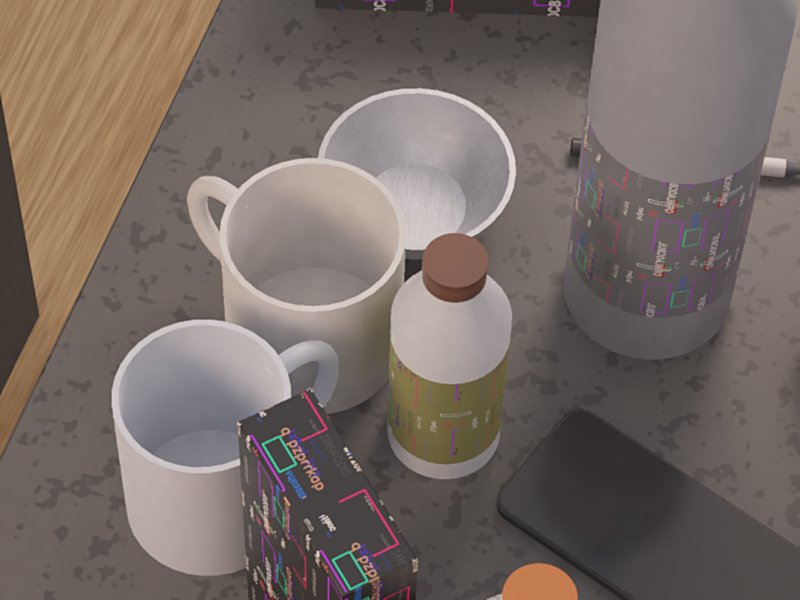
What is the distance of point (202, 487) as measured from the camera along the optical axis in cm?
120.0

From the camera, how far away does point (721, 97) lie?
3.816ft

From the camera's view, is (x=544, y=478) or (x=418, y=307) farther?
(x=544, y=478)

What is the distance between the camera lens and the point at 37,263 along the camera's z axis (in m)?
2.384

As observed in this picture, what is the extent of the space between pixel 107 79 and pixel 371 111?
1.147 metres

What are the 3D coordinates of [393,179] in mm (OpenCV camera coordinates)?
(-3, -65, 1401)

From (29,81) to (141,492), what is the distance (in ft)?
4.350

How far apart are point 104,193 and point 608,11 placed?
51.69 inches

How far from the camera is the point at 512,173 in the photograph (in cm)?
136.2

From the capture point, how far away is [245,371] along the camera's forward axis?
1.258 meters

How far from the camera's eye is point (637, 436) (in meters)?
1.322

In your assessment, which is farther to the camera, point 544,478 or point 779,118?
point 779,118

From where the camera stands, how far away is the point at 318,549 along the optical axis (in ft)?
3.533

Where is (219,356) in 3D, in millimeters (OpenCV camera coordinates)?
(-87, 27, 1254)

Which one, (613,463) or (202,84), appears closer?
(613,463)

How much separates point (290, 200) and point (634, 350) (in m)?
0.193

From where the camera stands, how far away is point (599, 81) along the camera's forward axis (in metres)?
1.202

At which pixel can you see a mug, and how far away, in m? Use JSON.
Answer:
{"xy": [196, 426], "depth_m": 1.309}
